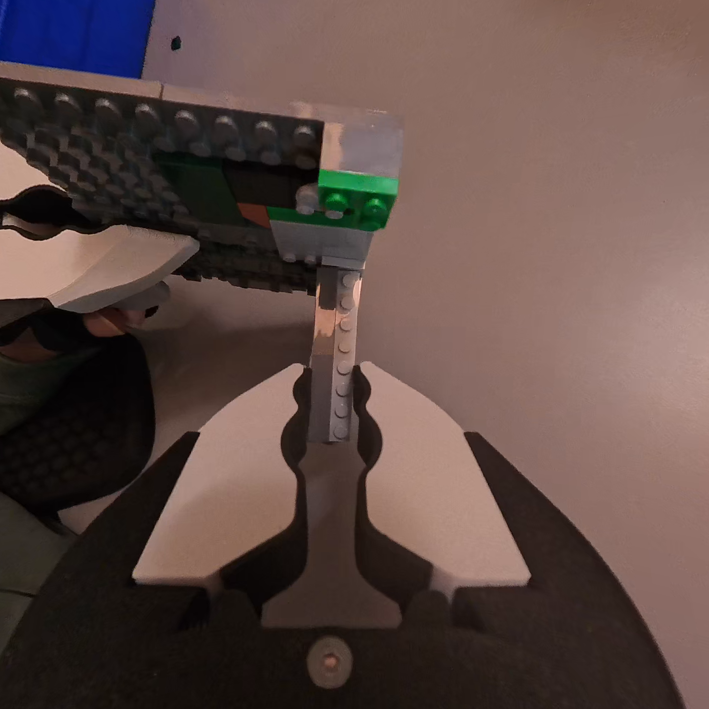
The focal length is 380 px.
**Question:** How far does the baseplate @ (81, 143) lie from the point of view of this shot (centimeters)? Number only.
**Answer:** 9.6

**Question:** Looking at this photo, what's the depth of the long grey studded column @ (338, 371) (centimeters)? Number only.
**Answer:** 14.2

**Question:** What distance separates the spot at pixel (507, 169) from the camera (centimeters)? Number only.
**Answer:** 22.4

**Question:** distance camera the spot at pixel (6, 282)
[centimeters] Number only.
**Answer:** 13.5

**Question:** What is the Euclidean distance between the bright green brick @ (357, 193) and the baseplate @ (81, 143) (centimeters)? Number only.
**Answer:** 7.1

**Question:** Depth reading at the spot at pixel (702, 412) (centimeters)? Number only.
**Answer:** 17.0

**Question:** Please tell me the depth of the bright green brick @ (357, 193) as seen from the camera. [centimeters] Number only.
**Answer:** 8.6

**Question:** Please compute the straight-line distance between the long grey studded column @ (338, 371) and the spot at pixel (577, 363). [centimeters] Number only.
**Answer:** 12.1

